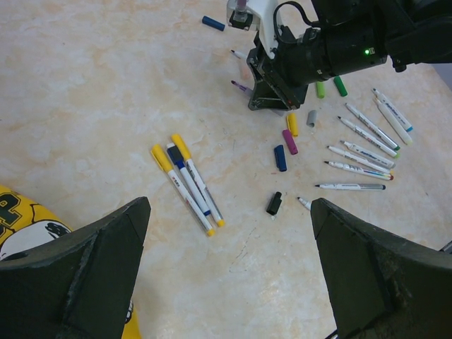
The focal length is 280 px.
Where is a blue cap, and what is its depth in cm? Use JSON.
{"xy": [280, 155], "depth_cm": 42.2}
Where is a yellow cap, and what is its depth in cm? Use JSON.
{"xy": [157, 152], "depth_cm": 36.5}
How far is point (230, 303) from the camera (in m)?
0.330
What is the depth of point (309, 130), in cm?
47.1
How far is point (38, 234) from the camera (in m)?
0.262
